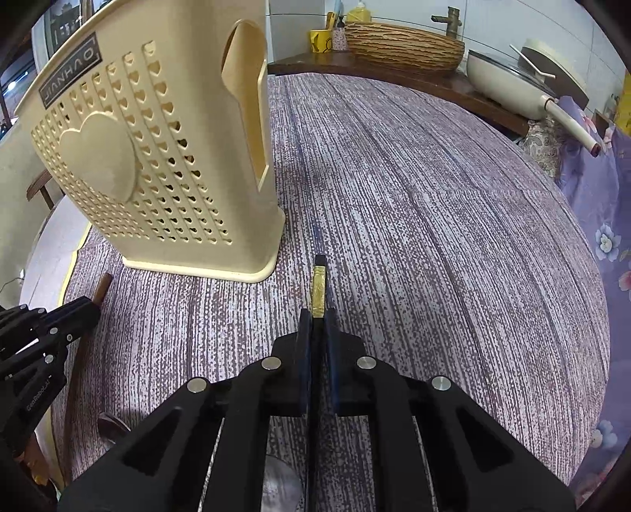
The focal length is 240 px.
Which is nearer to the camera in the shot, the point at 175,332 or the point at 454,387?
the point at 454,387

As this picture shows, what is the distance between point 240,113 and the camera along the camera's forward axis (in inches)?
2.83

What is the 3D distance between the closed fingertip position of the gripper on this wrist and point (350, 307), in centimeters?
1.9

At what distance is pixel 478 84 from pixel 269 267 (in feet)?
2.286

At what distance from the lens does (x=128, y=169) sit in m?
0.072

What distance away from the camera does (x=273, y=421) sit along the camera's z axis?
0.097m

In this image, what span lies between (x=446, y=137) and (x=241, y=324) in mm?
308

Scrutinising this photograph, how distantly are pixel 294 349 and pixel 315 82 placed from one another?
468 mm

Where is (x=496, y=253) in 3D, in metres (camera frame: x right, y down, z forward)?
(0.140, -0.001, 0.151)

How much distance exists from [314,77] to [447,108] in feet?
0.887

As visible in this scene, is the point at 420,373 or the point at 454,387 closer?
the point at 454,387

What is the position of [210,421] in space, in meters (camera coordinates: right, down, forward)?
(-0.033, 0.052, 0.057)

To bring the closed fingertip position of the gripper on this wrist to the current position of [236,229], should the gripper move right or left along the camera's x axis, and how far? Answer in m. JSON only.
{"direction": "left", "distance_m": 0.038}

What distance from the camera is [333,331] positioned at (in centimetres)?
9.8

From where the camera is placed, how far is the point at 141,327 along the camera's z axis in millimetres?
123

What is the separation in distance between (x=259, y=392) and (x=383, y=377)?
39 mm

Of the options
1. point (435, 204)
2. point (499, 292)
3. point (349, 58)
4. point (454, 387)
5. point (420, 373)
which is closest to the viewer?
point (454, 387)

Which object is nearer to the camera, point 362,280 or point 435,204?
point 362,280

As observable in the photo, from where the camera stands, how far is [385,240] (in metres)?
0.159

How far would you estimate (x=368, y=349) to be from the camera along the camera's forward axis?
0.118 m

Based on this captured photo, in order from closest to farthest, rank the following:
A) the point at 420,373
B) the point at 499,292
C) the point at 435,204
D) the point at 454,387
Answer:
1. the point at 454,387
2. the point at 420,373
3. the point at 499,292
4. the point at 435,204

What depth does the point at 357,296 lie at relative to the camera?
13.6 cm

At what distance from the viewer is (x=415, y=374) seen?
0.355 feet

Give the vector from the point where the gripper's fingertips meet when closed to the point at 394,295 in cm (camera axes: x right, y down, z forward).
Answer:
(4.5, -1.2, 0.6)

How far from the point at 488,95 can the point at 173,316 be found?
0.755 m

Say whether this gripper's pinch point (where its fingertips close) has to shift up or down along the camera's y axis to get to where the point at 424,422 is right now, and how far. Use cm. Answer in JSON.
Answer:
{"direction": "down", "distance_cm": 1.8}

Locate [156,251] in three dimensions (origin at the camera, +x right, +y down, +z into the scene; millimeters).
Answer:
(-100, -2, 129)
